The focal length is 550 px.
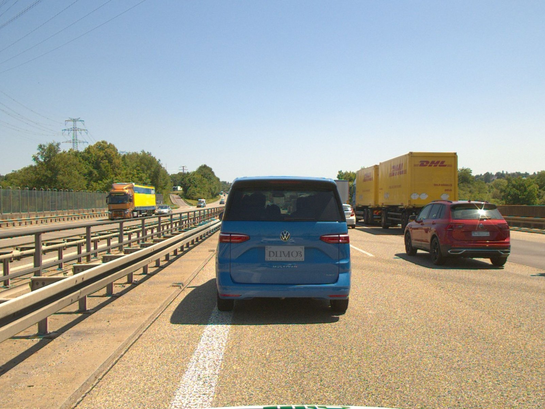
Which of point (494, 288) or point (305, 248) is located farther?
point (494, 288)

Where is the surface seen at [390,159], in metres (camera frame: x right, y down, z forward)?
(6.94, -2.52, 32.36)

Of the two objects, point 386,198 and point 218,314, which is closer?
point 218,314

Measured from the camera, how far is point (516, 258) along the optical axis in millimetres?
15705

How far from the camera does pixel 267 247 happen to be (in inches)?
284

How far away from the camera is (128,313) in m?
7.28

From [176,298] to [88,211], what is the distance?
238ft

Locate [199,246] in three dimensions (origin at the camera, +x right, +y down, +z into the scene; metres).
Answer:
(-2.50, 1.36, 18.80)

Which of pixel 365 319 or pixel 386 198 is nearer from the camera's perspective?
pixel 365 319

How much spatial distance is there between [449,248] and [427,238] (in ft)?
4.97

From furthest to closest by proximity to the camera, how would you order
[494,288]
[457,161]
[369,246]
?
[457,161]
[369,246]
[494,288]

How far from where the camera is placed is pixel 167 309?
7946mm

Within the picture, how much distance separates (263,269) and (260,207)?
785 millimetres

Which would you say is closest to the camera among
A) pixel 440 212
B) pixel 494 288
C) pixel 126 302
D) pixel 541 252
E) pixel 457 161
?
pixel 126 302

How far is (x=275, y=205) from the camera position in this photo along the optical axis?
738cm

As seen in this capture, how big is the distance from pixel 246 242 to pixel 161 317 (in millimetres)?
1466

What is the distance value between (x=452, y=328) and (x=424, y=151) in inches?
884

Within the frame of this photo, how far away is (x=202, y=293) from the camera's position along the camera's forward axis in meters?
9.49

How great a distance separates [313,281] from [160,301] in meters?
2.46

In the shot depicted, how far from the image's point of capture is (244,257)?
7.19 m

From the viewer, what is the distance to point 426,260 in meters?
15.3

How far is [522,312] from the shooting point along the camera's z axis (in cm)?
791

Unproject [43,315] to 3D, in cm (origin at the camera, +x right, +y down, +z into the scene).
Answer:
(-205, 95, 495)
